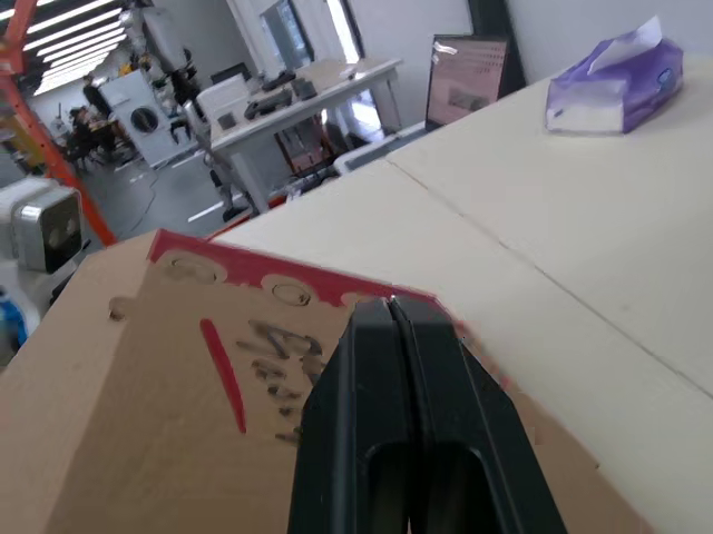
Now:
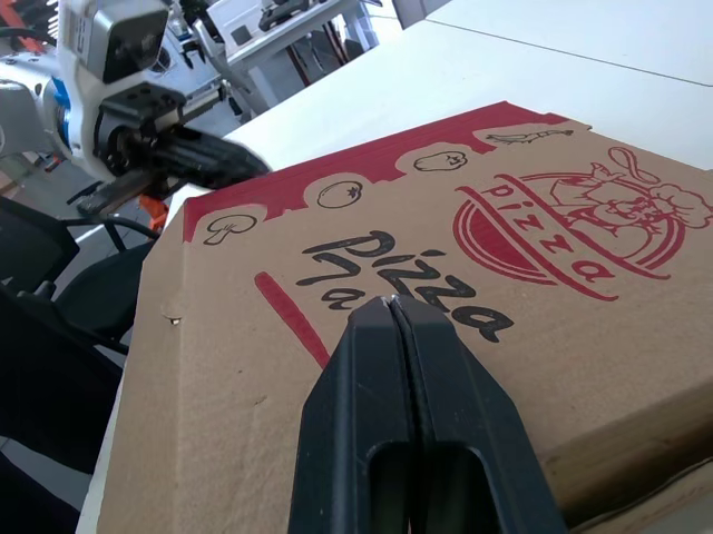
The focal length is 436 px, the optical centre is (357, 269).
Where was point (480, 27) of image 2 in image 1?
[428, 181]
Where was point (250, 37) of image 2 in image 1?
[234, 123]
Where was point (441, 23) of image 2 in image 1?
[398, 167]
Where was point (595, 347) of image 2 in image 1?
out of view
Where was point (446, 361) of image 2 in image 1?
on the gripper
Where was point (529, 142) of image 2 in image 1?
hidden
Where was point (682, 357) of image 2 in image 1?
out of view
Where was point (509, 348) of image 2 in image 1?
out of view
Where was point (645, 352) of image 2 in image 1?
out of view
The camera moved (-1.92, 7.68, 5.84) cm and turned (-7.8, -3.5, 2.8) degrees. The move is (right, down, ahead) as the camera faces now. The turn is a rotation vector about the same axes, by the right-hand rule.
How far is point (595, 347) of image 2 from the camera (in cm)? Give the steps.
Same point in image 1: out of view, so can't triangulate
Depth by eye ≈ 9.9 cm
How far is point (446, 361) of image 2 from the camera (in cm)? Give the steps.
Same point in image 1: it moves with the camera, so can't triangulate
Depth by eye ≈ 7.2 cm
